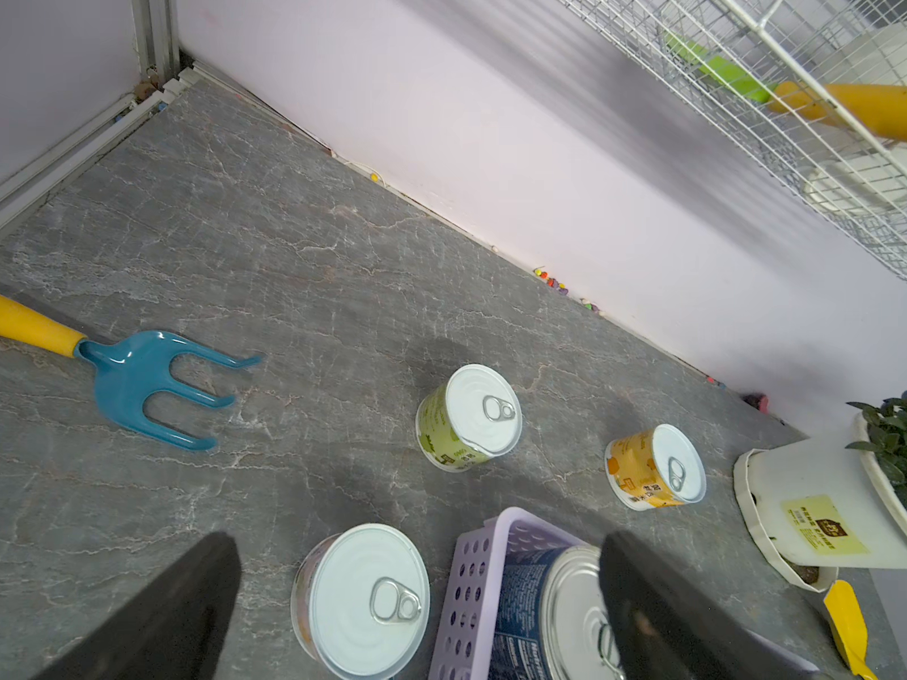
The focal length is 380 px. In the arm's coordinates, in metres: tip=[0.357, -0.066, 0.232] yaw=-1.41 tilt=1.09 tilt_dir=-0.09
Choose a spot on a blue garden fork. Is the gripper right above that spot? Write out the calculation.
Blue garden fork: pixel (130, 364)
Going straight down, the gripper lands at: (275, 579)
Gap right in the image ≈ -0.127 m
Gap up in the image ≈ 0.124 m
Image right, in the arm's axes = (cos(yaw), sin(yaw)) = (cos(-1.41), sin(-1.41)) = (0.160, -0.987)
Image up, in the arm's axes = (-sin(yaw), cos(yaw)) = (0.987, 0.160)
Move = gap right · image right + gap up · image up = -0.127 · (0.160, -0.987) + 0.124 · (0.987, 0.160) = (0.102, 0.145) m
New position = tip + move = (0.357, -0.066) + (0.102, 0.145) = (0.459, 0.079) m
Length of the move = √(0.102² + 0.145²) = 0.177 m
Lined up (within 0.02 m)? 0.177 ≥ 0.02, so no
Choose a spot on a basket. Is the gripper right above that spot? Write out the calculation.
Basket: pixel (516, 532)
Going straight down, the gripper lands at: (275, 579)
Gap right in the image ≈ 0.152 m
Gap up in the image ≈ 0.028 m
Image right, in the arm's axes = (cos(yaw), sin(yaw)) = (cos(-1.41), sin(-1.41)) = (0.160, -0.987)
Image up, in the arm's axes = (-sin(yaw), cos(yaw)) = (0.987, 0.160)
Move = gap right · image right + gap up · image up = 0.152 · (0.160, -0.987) + 0.028 · (0.987, 0.160) = (0.052, -0.146) m
New position = tip + move = (0.357, -0.066) + (0.052, -0.146) = (0.409, -0.212) m
Length of the move = √(0.052² + (-0.146)²) = 0.155 m
Lined up (within 0.02 m)? 0.155 ≥ 0.02, so no
